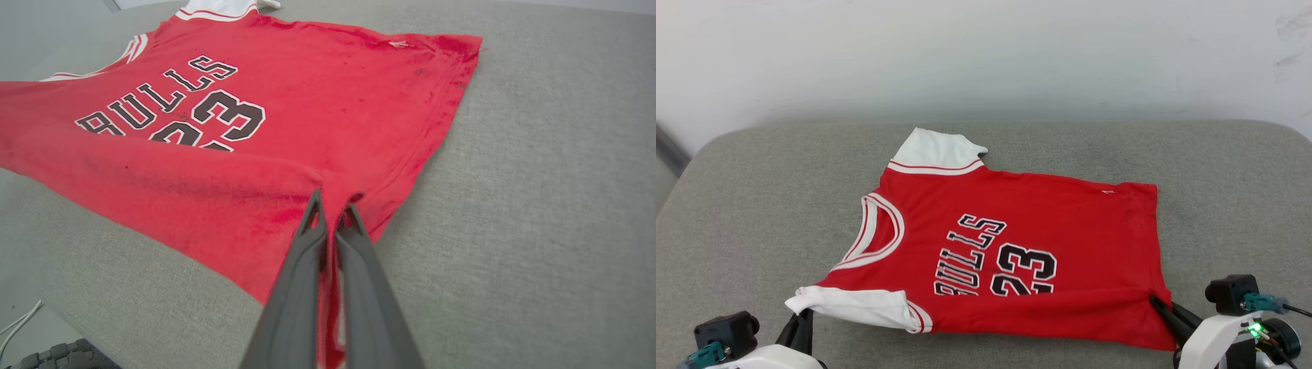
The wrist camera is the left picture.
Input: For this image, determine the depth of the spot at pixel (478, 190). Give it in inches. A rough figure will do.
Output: 7
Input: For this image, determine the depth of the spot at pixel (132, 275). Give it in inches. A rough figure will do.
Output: 7
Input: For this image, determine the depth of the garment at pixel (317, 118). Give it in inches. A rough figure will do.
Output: 9
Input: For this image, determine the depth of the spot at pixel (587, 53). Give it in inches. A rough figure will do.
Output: 9
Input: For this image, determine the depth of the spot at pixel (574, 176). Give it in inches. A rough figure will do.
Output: 6
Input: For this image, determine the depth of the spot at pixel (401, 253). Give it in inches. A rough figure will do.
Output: 6
